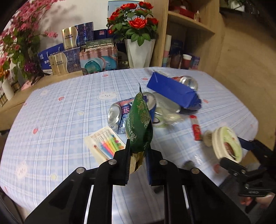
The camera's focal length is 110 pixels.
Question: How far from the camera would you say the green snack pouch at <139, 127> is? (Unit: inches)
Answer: 3.7

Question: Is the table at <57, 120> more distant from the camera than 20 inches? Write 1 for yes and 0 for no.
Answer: 0

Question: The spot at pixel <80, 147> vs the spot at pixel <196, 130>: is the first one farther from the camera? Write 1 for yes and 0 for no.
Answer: 0

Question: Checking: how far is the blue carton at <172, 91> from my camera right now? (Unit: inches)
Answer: 8.4

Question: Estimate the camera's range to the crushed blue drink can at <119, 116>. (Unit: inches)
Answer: 9.0

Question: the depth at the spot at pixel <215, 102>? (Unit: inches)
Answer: 14.2

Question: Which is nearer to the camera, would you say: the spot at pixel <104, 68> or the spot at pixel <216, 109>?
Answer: spot at pixel <216, 109>

